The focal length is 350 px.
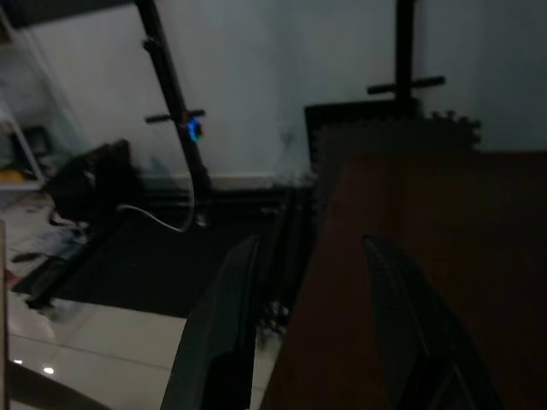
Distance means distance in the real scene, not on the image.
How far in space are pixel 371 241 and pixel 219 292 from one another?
4.6cm

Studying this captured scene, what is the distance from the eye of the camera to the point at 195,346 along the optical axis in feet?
0.23

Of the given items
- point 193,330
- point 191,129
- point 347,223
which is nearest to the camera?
point 193,330

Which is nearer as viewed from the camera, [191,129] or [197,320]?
[197,320]

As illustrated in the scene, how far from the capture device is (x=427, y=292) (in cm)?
7.8

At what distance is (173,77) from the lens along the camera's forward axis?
1226 millimetres

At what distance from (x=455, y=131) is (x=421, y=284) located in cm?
113.8

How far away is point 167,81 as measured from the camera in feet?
3.96

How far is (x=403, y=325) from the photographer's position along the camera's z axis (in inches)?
2.95

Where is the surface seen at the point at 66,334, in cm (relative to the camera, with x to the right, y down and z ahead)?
(-67.3, 44.3, 111.7)

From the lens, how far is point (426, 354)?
2.56 inches

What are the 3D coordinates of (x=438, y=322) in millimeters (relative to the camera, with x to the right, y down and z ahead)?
(33, 25, 71)

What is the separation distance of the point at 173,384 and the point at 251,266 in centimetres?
3.4

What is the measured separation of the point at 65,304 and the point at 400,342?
4.781 feet

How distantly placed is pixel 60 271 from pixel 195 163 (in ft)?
2.09

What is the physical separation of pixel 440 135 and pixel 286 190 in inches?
24.46

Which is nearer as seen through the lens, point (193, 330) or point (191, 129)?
point (193, 330)

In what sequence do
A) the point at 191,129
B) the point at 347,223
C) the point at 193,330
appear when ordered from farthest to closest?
the point at 191,129
the point at 347,223
the point at 193,330

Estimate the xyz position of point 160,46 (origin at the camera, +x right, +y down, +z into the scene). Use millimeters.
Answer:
(-383, -505, 1164)

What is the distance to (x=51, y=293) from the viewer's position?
1239 millimetres

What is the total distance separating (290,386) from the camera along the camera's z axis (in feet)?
0.75

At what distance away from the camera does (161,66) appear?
118.4cm

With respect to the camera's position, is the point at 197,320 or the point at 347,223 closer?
the point at 197,320
